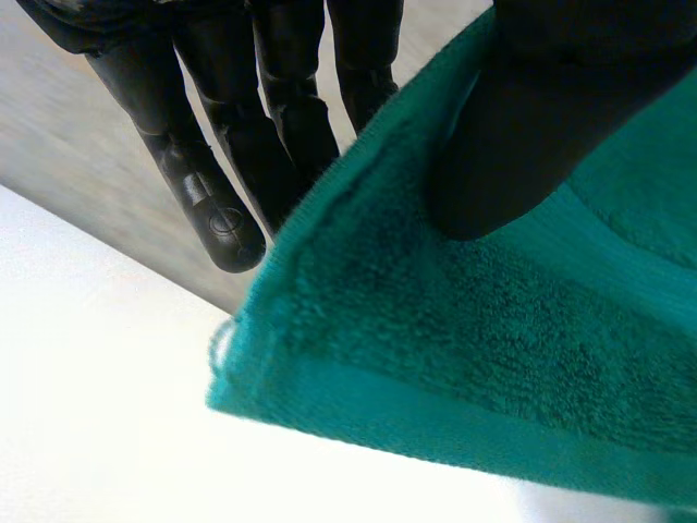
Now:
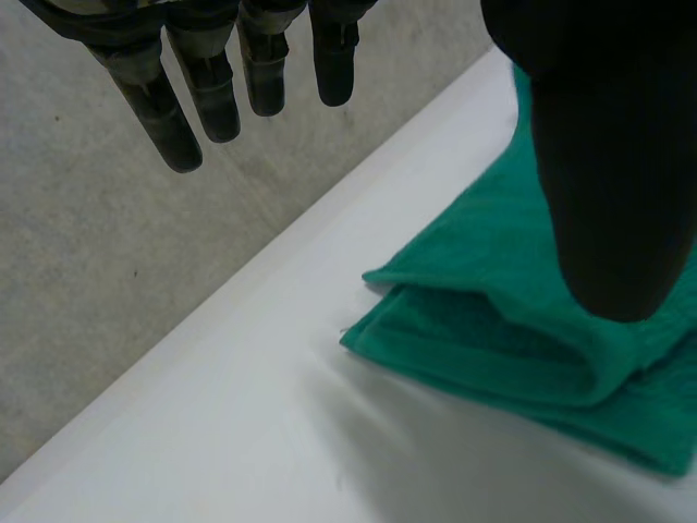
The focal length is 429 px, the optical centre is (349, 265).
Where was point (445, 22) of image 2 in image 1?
out of view
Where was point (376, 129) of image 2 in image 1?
out of view
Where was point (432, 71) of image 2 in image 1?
out of view
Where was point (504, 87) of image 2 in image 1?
out of view
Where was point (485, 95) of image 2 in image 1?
out of view
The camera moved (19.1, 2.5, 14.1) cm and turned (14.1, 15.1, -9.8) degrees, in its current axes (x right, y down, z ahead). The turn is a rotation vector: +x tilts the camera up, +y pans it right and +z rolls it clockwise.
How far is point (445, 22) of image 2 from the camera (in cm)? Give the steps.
Same point in image 1: out of view, so can't triangulate
Estimated depth: about 79.2 cm
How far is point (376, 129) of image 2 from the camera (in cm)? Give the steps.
Same point in image 1: out of view, so can't triangulate
Estimated depth: about 76.1 cm
